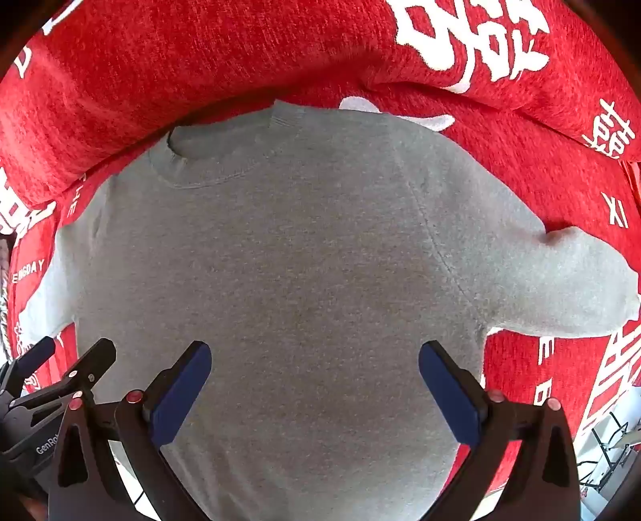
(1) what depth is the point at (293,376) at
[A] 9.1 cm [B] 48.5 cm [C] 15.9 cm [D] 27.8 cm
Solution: [C] 15.9 cm
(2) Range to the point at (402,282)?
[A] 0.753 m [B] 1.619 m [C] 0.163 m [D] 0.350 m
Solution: [C] 0.163 m
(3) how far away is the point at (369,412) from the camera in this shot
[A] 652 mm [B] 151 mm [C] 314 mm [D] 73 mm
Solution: [B] 151 mm
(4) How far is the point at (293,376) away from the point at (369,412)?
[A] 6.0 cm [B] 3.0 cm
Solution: [A] 6.0 cm
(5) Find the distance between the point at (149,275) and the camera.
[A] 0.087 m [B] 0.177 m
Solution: [B] 0.177 m
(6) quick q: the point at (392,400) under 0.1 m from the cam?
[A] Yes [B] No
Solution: [B] No
